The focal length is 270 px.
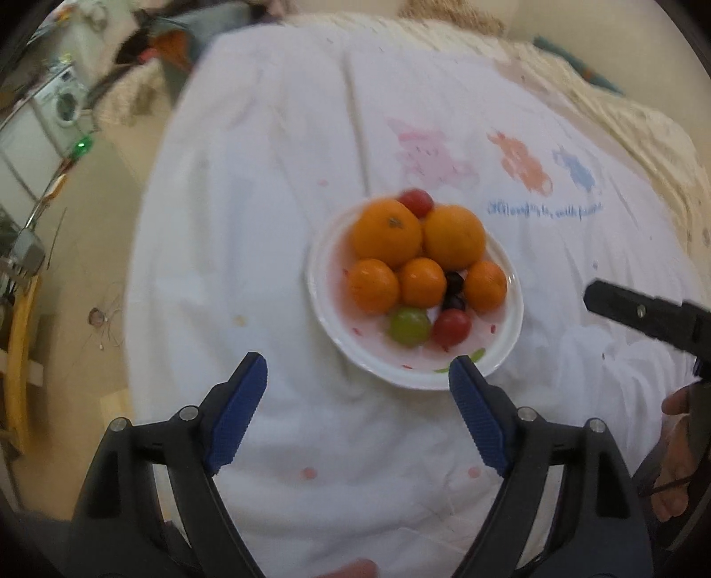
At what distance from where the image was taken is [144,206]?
0.25m

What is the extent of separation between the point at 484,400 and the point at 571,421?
0.21 meters

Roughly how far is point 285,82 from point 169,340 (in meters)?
0.44

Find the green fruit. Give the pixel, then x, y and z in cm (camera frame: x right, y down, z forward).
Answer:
[409,327], at (4.0, 3.2, 20.6)

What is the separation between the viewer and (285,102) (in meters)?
0.35

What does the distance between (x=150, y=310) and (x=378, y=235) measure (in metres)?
0.22

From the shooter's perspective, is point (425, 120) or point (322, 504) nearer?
point (322, 504)

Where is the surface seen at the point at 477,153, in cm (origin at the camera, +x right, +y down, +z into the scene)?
(17.8, -19.6, 34.6)

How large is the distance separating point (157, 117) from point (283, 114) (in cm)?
49.6

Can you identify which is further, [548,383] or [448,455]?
[548,383]

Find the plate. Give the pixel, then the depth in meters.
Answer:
(325, 311), 0.203 meters

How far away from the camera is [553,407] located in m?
0.19

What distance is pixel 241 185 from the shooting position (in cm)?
25.5

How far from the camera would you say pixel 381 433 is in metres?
0.18

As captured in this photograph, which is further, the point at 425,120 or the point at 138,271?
the point at 425,120

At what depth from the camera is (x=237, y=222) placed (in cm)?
23.4

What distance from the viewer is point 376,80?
1.322 feet

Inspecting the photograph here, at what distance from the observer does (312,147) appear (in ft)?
1.01

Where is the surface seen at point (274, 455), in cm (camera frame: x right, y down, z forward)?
(-5.9, 12.1, 16.2)
